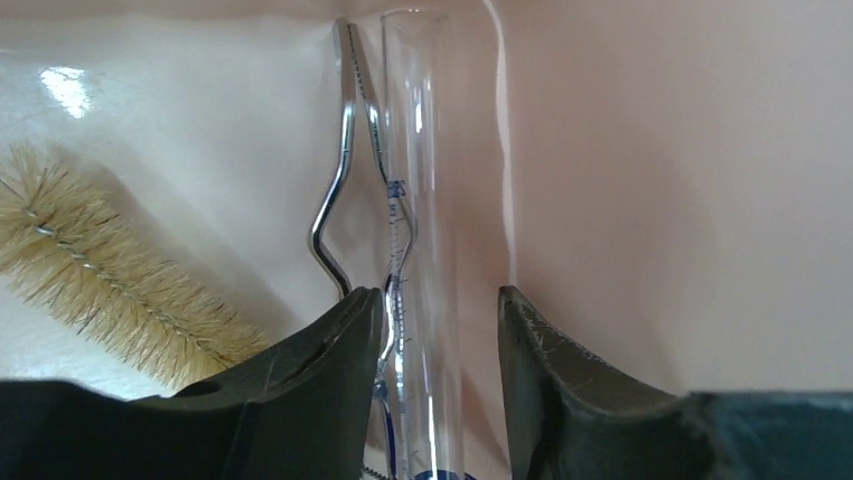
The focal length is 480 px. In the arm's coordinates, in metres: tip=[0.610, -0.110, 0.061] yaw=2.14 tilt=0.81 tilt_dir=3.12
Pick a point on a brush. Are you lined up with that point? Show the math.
Brush: at (75, 262)
Spot straight below the gripper: (412, 280)
Offset right in the picture ≈ -0.091 m
Offset up in the picture ≈ 0.018 m
Picture right, in the arm's axes = (cos(yaw), sin(yaw)) = (cos(2.14), sin(2.14)) = (-0.539, 0.842)
Picture up, in the arm's axes = (-sin(yaw), cos(yaw)) = (-0.842, -0.539)
Move = offset right × picture right + offset up × picture up = -0.091 × (-0.539, 0.842) + 0.018 × (-0.842, -0.539) = (0.034, -0.086) m
New position = tip + move = (0.610, -0.110) + (0.034, -0.086) = (0.644, -0.196) m
Distance to move = √(0.034² + (-0.086)²) = 0.092 m
Lined up (within 0.02 m)? 0.092 ≥ 0.02, so no
